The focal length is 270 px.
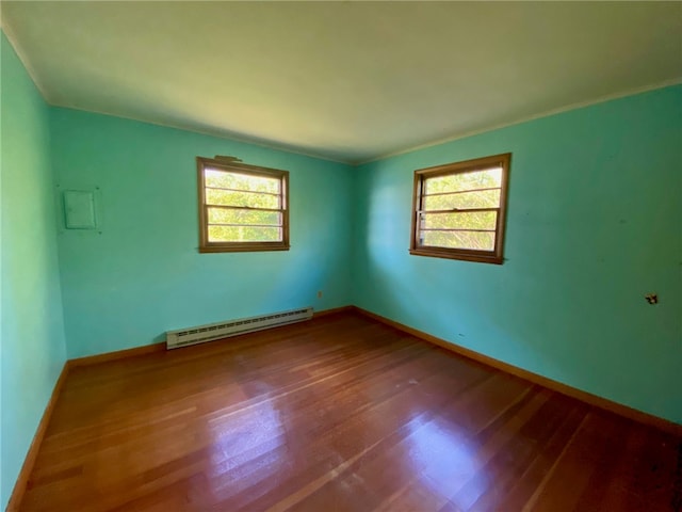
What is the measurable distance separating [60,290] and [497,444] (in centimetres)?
371

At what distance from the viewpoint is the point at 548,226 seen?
2389 millimetres

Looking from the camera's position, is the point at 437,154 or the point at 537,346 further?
the point at 437,154

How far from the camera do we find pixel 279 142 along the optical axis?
3.30 metres

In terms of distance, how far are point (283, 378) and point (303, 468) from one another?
1.01 meters

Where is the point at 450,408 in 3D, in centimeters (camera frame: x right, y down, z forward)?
(85, 118, 212)

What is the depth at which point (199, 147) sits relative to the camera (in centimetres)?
301

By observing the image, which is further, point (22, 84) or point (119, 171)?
point (119, 171)

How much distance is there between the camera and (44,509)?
128 centimetres

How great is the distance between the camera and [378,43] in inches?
58.9

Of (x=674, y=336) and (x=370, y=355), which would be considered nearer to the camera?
(x=674, y=336)

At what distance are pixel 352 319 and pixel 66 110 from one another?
3.86 metres

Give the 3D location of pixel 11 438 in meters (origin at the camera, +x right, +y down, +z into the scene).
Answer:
(-1.58, 0.88, 1.30)

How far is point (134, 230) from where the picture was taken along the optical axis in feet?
8.98

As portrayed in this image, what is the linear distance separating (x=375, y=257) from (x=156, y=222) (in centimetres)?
278

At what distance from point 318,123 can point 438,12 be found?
154 cm

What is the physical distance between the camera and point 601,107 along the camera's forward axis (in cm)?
207

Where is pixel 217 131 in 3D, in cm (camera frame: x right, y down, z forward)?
(-134, -135, 297)

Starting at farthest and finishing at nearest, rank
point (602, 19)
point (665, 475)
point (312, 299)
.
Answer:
point (312, 299) → point (665, 475) → point (602, 19)

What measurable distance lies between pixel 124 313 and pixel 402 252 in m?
3.22

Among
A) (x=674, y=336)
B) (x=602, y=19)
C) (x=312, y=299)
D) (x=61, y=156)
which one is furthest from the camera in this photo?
(x=312, y=299)

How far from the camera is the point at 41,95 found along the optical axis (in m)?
2.12

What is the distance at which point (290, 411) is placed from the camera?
2045 millimetres
